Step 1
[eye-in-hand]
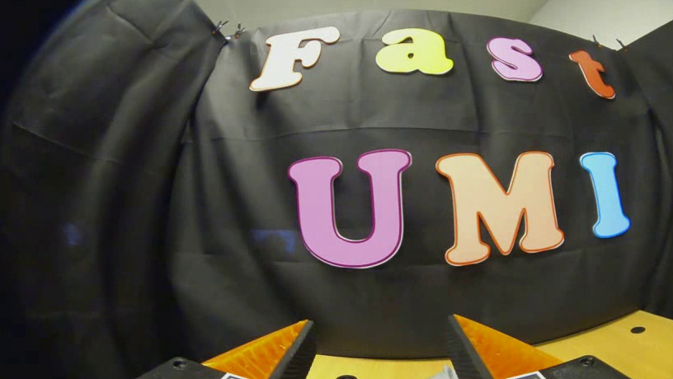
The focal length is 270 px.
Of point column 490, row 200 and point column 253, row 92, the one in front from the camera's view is point column 490, row 200.
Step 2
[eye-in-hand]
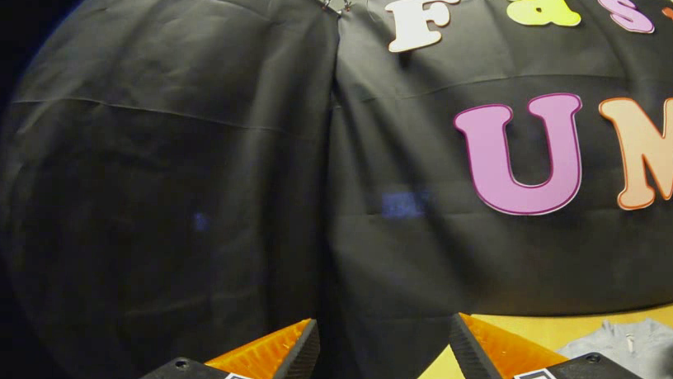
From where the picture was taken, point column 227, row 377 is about 6.7 cm away.
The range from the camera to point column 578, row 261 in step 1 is 44.1 cm.
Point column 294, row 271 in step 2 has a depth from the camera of 62.9 cm.
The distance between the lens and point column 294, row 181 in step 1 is 67.0 cm.
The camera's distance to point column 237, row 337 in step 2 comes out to 47.3 cm.
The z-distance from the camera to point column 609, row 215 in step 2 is 35.0 cm.
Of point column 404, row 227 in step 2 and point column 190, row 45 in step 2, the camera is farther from point column 404, row 227 in step 2.
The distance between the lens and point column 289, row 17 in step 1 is 88.4 cm.
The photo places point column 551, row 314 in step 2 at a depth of 43.7 cm.
